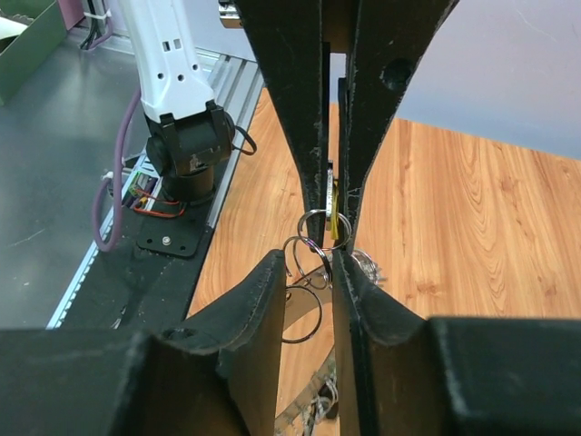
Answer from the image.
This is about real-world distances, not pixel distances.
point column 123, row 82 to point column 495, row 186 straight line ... 62 cm
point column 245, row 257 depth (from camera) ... 49 cm
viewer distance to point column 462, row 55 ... 62 cm
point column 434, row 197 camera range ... 58 cm
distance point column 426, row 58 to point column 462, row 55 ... 6 cm
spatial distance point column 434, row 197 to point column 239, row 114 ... 33 cm
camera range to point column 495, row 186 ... 61 cm
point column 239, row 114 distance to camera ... 63 cm
